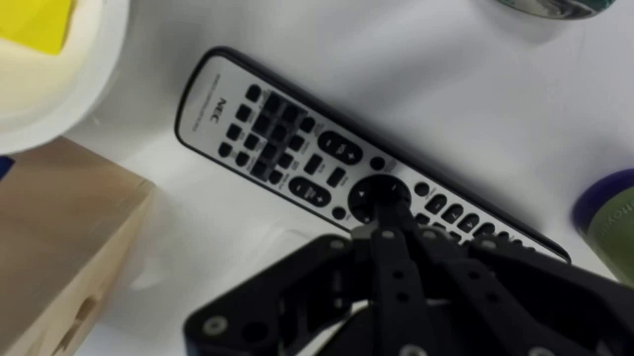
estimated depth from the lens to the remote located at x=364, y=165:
16.3 centimetres
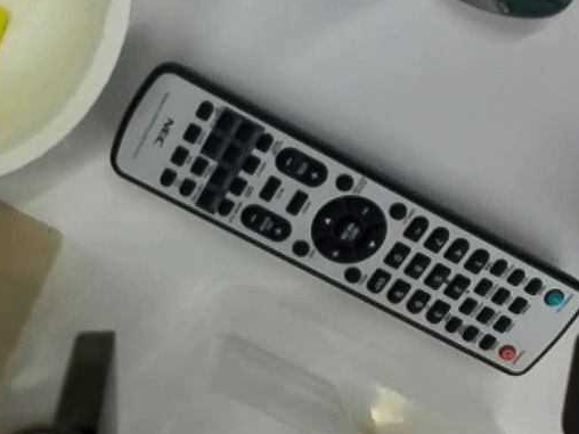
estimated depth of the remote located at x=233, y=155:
32.7 centimetres
